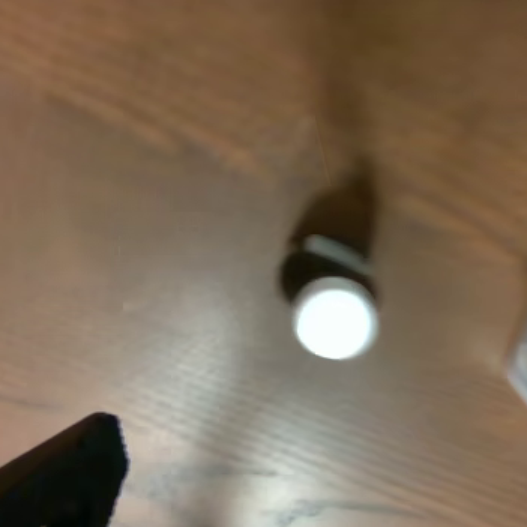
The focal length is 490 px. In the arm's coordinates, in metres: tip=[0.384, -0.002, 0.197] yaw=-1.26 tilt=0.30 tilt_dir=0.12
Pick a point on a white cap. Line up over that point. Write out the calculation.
White cap: at (334, 319)
Going straight down, the gripper lands at: (301, 310)
Gap right in the picture ≈ 0.013 m
Gap up in the picture ≈ -0.003 m
Picture right, in the arm's axes = (cos(yaw), sin(yaw)) = (cos(-1.26), sin(-1.26)) = (0.306, -0.952)
Picture up, in the arm's axes = (-sin(yaw), cos(yaw)) = (0.952, 0.306)
Move = gap right × picture right + gap up × picture up = 0.013 × (0.306, -0.952) + (-0.003) × (0.952, 0.306) = (0.001, -0.013) m
Target = tip + move = (0.384, -0.002) + (0.001, -0.013) = (0.385, -0.015) m
Distance to move = √(0.001² + (-0.013)²) = 0.013 m
Lined up already (within 0.02 m)? 0.013 < 0.02, so yes
